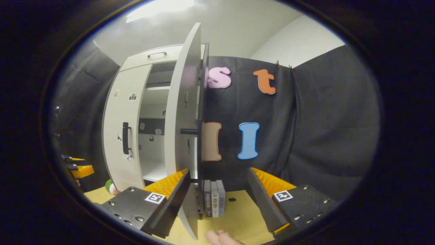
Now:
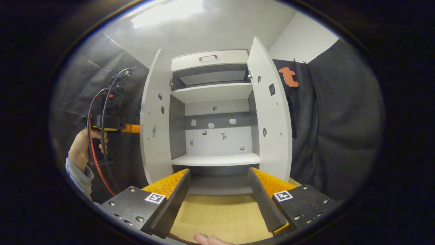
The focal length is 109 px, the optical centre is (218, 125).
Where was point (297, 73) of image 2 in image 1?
[278, 78]
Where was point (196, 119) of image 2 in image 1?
[145, 122]
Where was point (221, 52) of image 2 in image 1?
[172, 48]
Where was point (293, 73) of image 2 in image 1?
[271, 77]
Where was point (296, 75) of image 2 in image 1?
[275, 80]
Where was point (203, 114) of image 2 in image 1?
[152, 118]
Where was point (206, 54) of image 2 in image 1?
[157, 50]
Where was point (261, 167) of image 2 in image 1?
hidden
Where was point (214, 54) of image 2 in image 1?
[164, 51]
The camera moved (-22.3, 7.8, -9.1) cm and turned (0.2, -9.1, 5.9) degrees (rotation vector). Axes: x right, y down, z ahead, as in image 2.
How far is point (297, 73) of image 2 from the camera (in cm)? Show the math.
Same point in image 1: (278, 78)
Lens distortion: too large to triangulate
Estimated depth ≈ 76.8 cm
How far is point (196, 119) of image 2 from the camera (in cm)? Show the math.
Same point in image 1: (145, 122)
Lens distortion: too large to triangulate
Estimated depth ≈ 75.7 cm
